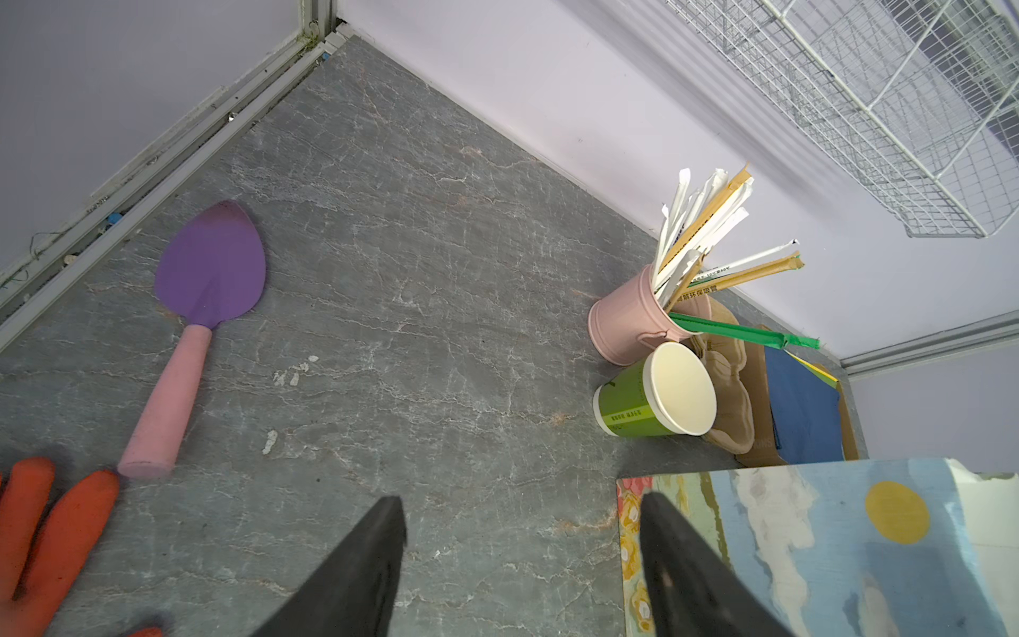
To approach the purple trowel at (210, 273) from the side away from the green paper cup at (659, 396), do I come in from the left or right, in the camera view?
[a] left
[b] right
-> [a] left
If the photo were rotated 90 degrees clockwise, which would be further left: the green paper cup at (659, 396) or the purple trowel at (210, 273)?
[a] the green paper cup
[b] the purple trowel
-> [a] the green paper cup
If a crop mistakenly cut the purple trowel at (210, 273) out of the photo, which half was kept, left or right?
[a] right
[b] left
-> [a] right
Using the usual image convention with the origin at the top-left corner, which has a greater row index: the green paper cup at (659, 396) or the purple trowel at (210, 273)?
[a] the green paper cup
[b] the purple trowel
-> [a] the green paper cup
